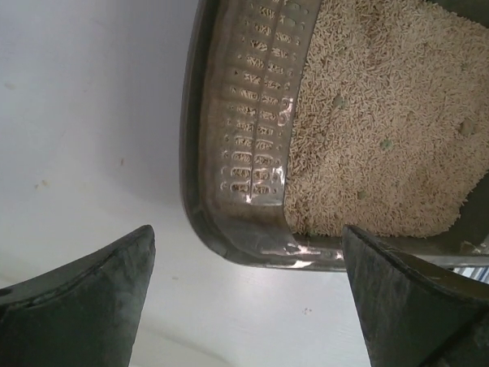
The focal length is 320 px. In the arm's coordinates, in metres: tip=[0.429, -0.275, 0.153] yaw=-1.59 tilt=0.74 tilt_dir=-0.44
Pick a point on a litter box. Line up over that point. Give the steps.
Litter box: at (240, 222)
Going straight down, the gripper lands at: (215, 203)
Error right in the picture ≈ 0.016 m
Error up in the picture ≈ -0.014 m
Picture right, in the arm's axes = (cos(yaw), sin(yaw)) = (cos(-1.59), sin(-1.59)) = (-0.019, -1.000)
Picture up, in the arm's axes = (-sin(yaw), cos(yaw)) = (1.000, -0.019)
Move = error right * picture right + error up * picture up = 0.016 * (-0.019, -1.000) + (-0.014) * (1.000, -0.019) = (-0.014, -0.016) m
Goal = tip + move = (0.429, -0.275) + (-0.014, -0.016) = (0.415, -0.291) m
Length of the move = sqrt((-0.014)^2 + (-0.016)^2) = 0.021 m
Already lined up (within 0.02 m)? 0.021 >= 0.02, so no
